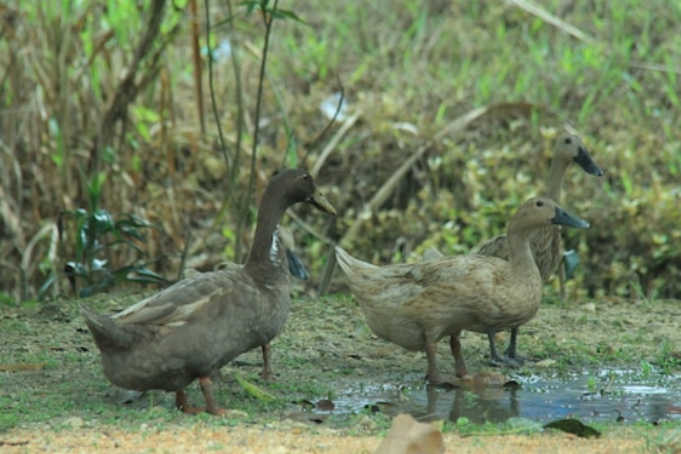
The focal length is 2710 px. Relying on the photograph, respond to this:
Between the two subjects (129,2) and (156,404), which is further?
(129,2)

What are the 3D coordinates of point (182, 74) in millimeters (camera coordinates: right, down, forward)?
(-1161, -1114, 19860)

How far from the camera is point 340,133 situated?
1819cm

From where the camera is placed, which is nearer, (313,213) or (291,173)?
(291,173)

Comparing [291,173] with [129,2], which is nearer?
[291,173]

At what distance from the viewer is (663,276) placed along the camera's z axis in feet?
55.1

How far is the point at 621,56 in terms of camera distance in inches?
776

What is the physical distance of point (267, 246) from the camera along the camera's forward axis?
34.8ft

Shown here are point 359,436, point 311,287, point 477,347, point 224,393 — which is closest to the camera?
point 359,436

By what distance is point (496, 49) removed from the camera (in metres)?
20.7

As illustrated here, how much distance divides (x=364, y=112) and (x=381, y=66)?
5.87 ft

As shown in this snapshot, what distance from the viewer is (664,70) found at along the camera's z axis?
19303mm

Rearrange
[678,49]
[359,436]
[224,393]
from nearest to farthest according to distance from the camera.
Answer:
[359,436], [224,393], [678,49]

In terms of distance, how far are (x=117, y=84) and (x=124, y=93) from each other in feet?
1.63

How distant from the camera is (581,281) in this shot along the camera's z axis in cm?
1678

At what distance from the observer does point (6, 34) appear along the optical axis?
51.4 feet

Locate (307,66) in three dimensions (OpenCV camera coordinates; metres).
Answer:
(-0.24, -1.19, 20.08)

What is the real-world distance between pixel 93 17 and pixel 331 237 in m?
2.14

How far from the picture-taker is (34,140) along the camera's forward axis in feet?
53.8

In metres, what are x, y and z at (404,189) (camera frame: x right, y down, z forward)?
(0.43, -0.25, 18.19)

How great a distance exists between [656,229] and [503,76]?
3315 millimetres

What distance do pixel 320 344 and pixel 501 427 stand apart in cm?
348

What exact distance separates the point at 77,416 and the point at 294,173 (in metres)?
2.02
